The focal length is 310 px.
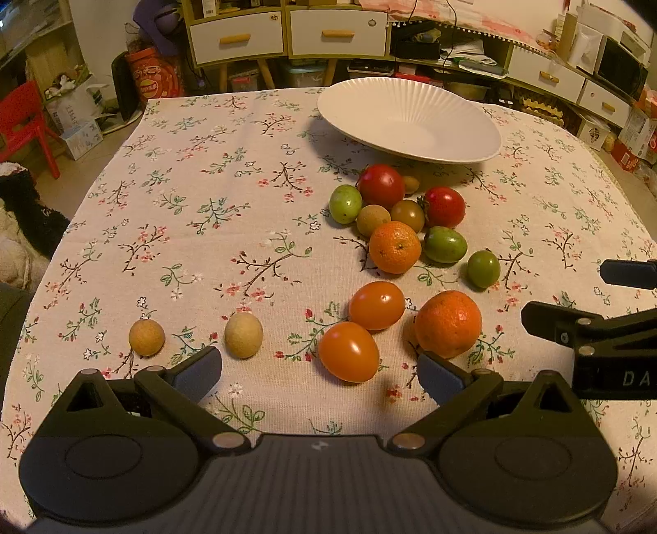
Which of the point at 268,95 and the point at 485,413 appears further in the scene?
the point at 268,95

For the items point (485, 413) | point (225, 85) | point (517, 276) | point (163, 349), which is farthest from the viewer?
point (225, 85)

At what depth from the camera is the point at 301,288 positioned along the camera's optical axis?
215 millimetres

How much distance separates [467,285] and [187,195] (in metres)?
0.263

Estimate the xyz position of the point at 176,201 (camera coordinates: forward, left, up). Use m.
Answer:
(0.268, 0.139, 0.079)

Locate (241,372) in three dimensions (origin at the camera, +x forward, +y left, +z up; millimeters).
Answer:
(181, 48, -56)

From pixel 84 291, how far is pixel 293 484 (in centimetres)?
26.7

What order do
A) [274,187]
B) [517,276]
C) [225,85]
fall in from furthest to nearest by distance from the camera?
[225,85] → [274,187] → [517,276]

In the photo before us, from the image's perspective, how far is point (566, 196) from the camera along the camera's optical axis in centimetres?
26.5

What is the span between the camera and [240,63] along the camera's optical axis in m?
0.983

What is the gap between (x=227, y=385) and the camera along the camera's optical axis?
17.4cm

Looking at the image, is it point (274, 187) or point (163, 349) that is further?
point (274, 187)

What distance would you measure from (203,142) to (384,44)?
3.263ft

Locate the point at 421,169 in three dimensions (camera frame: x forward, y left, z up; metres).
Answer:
(0.285, -0.104, 0.114)

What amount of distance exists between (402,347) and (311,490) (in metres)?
0.155

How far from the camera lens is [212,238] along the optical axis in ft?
0.790

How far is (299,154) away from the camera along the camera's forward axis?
0.983 ft

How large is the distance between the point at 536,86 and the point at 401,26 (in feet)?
2.190

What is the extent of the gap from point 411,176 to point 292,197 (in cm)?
10.9

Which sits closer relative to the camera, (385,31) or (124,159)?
(124,159)

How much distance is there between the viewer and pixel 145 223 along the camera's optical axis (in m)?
0.254

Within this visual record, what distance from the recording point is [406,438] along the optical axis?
60 millimetres

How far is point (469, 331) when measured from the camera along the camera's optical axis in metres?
0.160
